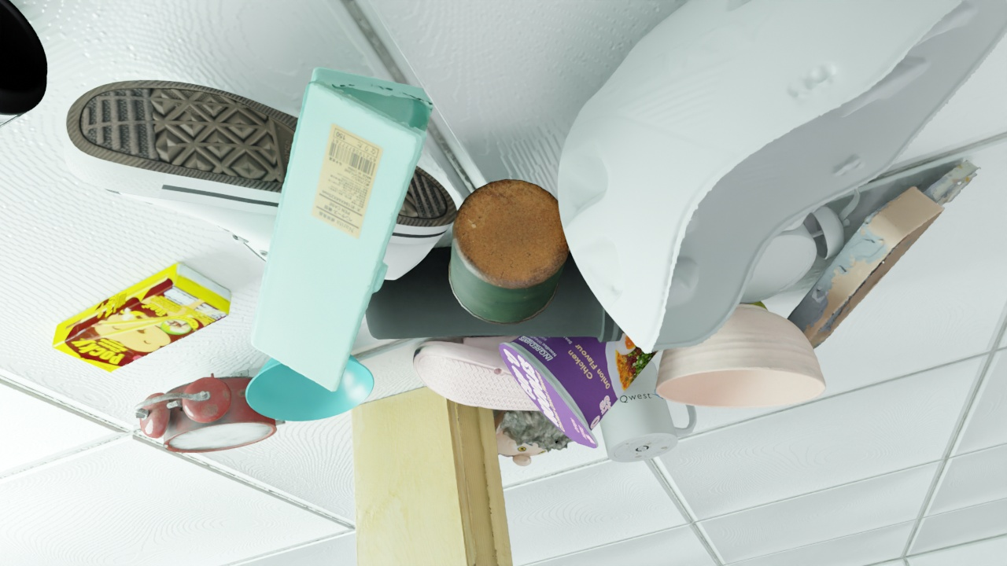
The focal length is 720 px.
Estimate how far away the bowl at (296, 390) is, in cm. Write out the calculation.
Edge pixels: (245, 391), (373, 387)
Real size ≈ 12.8 cm
Size in the image = √((373 − 245)² + (391 − 387)²) = 128 px
Depth = focal length × real size ÷ size in the image = 720 × 12.8 ÷ 128 = 72.0 cm
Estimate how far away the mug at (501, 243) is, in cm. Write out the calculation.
Edge pixels: (508, 180), (508, 323)
Real size ≈ 10.4 cm
Size in the image = 323 − 180 = 143 px
Depth = focal length × real size ÷ size in the image = 720 × 10.4 ÷ 143 = 52.4 cm
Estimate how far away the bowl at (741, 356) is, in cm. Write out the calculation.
Edge pixels: (657, 376), (823, 376)
Real size ≈ 15.5 cm
Size in the image = 823 − 657 = 166 px
Depth = focal length × real size ÷ size in the image = 720 × 15.5 ÷ 166 = 67.2 cm
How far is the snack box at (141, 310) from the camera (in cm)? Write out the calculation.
Edge pixels: (68, 354), (215, 282)
Real size ≈ 14.2 cm
Size in the image = √((215 − 68)² + (354 − 282)²) = 164 px
Depth = focal length × real size ÷ size in the image = 720 × 14.2 ÷ 164 = 62.3 cm
